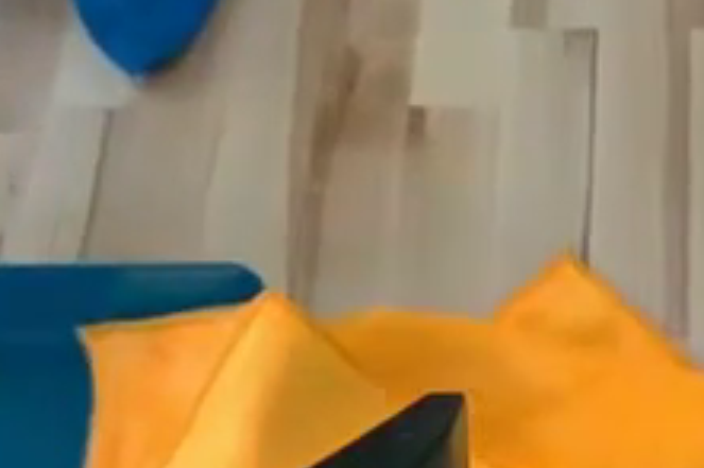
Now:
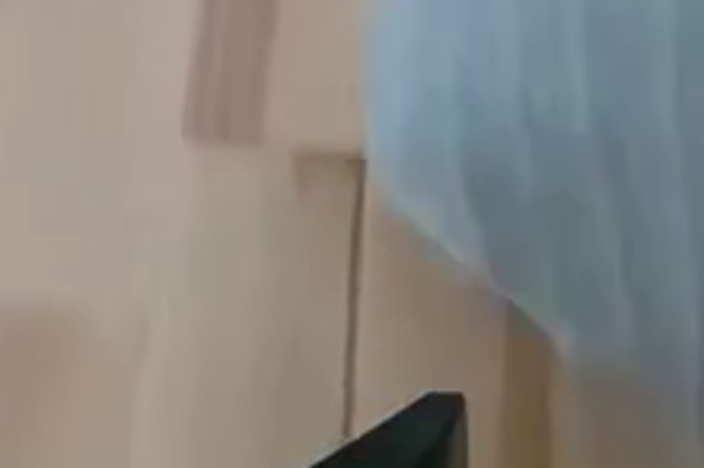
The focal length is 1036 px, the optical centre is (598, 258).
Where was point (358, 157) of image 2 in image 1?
[594, 31]
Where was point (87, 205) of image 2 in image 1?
[470, 61]
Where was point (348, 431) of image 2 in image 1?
[591, 158]
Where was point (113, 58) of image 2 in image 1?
out of view
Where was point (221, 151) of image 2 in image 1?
[528, 32]
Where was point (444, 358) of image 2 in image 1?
[636, 125]
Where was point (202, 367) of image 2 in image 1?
[524, 131]
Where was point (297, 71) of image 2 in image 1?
out of view
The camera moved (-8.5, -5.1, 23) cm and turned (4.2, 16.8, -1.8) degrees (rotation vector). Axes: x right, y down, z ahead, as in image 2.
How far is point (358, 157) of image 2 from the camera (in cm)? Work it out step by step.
In image 1: (594, 31)
Lens distortion: small
With the camera's turn undone = (594, 31) rotated by (-4.2, -16.8, 1.8) degrees = (289, 97)
Shift in x = 289 − 358 = -69 px
Pixels from centre = 289 − 598 = -309 px
Depth = (focal length × move right − pixels from centre × move ahead) ÷ shift = (1036 × (-8.5) − (-309) × 23) ÷ (-69) = (-8806 − (-7107)) ÷ (-69) = -1699 ÷ (-69) = 24.6 cm
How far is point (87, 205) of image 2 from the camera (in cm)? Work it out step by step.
In image 1: (470, 61)
Lens distortion: small
With the camera's turn undone = (470, 61) rotated by (-4.2, -16.8, 1.8) degrees = (149, 117)
Shift in y = 117 − 205 = -88 px
Pixels from centre = 117 − 258 = -141 px
Depth = (focal length × move down − pixels from centre × move ahead) ÷ shift = (1036 × (-5.1) − (-141) × 23) ÷ (-88) = (-5283.6 − (-3243)) ÷ (-88) = -2040.6 ÷ (-88) = 23.2 cm
